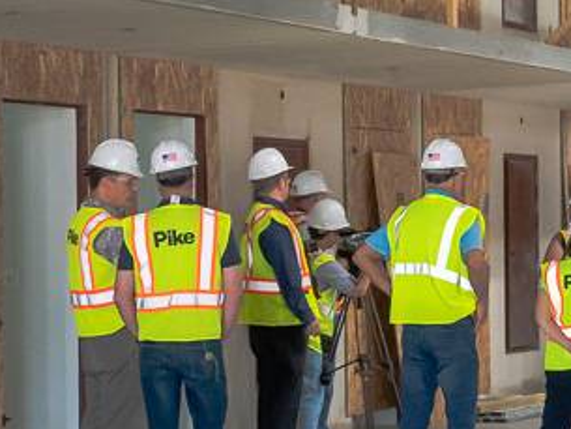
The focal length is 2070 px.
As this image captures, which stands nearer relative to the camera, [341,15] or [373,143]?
[341,15]

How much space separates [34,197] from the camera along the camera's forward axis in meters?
13.2

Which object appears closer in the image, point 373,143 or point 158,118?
point 158,118

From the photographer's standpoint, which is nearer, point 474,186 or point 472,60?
point 472,60

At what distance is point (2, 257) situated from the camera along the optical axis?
12.9 meters

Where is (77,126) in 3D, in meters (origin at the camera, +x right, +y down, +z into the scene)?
(-1.30, -0.55, 13.08)

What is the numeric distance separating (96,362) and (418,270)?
173cm

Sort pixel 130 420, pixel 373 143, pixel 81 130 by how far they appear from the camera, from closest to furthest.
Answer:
1. pixel 130 420
2. pixel 81 130
3. pixel 373 143

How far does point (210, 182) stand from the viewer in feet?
47.1

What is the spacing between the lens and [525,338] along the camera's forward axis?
1963 cm

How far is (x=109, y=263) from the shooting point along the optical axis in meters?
10.6

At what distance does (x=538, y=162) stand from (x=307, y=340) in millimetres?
7508

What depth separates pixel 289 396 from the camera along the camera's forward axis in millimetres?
12450

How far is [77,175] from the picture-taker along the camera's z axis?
1305cm

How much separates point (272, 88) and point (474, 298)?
4850mm

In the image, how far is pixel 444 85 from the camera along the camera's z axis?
17.2m

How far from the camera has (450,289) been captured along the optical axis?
1069cm

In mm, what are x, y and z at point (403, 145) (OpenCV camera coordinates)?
(987, -581, 17319)

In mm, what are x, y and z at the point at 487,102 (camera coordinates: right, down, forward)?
(1860, -1036, 19002)

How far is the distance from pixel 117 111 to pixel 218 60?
3.70 ft

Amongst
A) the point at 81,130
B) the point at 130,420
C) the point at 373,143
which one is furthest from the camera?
the point at 373,143

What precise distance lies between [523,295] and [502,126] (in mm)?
1649

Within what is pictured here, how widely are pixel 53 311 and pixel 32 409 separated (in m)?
0.65
